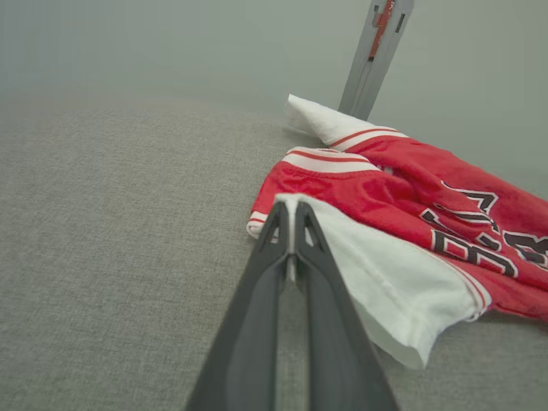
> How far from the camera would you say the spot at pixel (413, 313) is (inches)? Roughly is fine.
5 in from the camera.
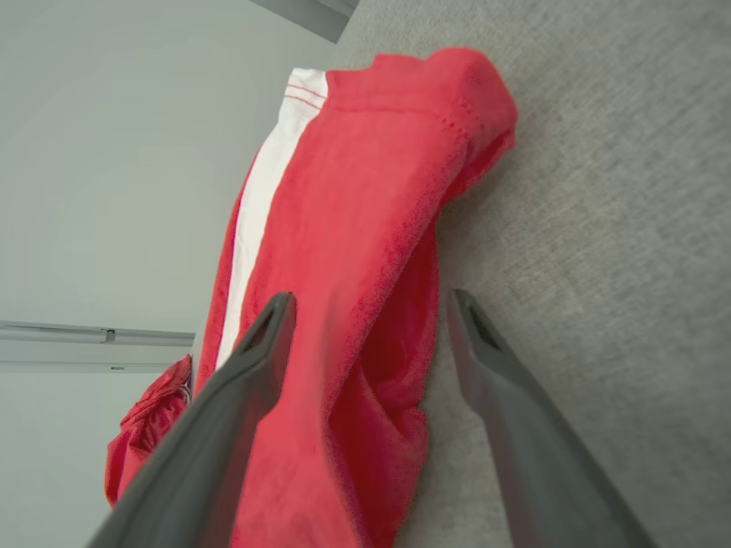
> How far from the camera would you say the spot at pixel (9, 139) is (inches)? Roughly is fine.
22 in from the camera.
